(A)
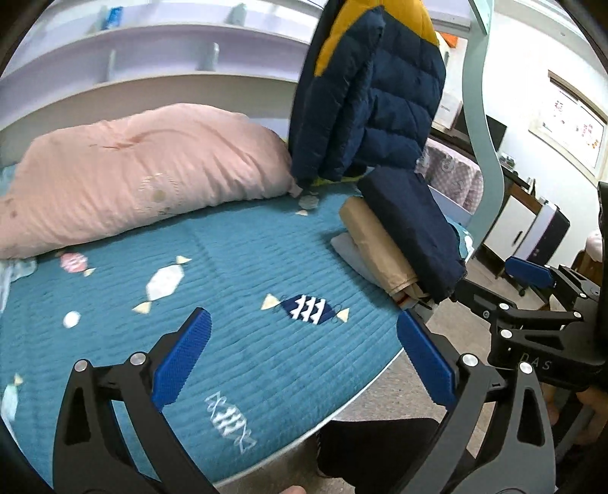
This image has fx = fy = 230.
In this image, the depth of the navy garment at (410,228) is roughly 18.6 inches.
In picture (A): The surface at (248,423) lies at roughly 10.7 inches from the camera.
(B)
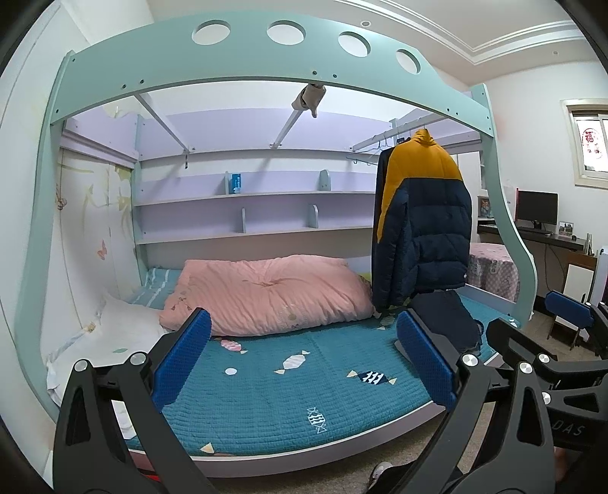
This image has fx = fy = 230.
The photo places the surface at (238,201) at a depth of 101.8 inches.
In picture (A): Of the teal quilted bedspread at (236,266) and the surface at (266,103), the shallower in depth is the teal quilted bedspread at (236,266).
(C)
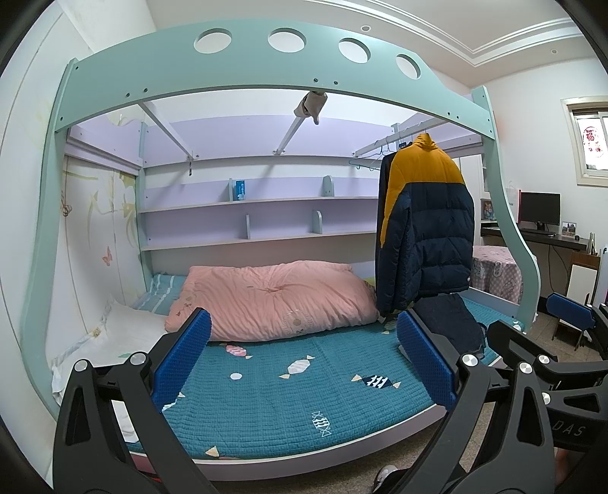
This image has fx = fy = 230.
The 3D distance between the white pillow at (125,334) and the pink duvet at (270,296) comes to 45.8 inches.
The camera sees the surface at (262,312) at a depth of 64.8 inches.
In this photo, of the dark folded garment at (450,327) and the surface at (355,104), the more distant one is the surface at (355,104).
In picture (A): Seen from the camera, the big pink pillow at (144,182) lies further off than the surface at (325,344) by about 3.4 inches.
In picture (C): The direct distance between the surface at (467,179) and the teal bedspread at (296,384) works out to 151.1 inches.
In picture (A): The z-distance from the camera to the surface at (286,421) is 11.3 inches.
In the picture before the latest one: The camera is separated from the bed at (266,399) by 38.0 inches.
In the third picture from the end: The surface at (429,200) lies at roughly 22.9 inches from the camera.
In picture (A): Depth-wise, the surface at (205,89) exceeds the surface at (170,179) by 12.3 inches.
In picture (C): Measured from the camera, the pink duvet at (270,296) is 70.6 inches away.
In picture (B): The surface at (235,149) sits 97.3 inches from the camera.
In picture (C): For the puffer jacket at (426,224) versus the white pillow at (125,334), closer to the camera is the white pillow.
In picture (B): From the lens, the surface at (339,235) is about 115.3 inches away.
